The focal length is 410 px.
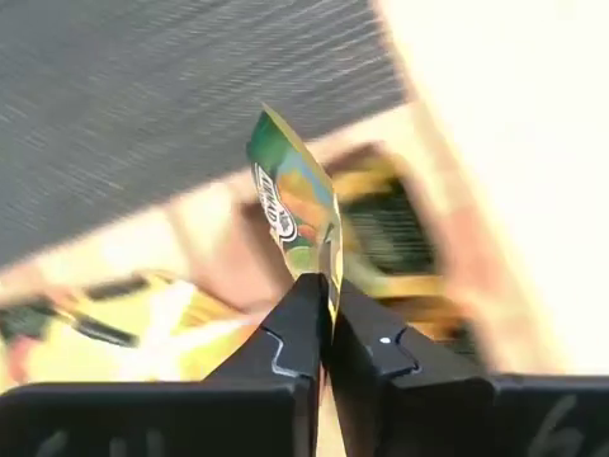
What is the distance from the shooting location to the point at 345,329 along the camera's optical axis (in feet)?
0.270

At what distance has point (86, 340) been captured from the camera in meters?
0.250

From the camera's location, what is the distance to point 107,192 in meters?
0.251

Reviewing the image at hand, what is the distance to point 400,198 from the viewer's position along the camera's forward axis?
0.253 m

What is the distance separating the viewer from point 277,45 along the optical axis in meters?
0.244

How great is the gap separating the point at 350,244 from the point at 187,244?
0.101 m

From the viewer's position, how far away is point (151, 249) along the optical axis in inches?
10.04

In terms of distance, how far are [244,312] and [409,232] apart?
114mm

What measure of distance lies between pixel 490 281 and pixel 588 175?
0.280ft

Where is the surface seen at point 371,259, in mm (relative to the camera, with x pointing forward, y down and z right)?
(257, 19, 41)

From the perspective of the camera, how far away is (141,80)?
9.63 inches

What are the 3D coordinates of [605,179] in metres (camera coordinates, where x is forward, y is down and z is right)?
(0.253, -0.029, 0.181)

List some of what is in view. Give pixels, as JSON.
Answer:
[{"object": "yellow-green tea sachet", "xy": [292, 208]}]

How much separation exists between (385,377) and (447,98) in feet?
0.732

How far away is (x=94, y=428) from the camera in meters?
0.033
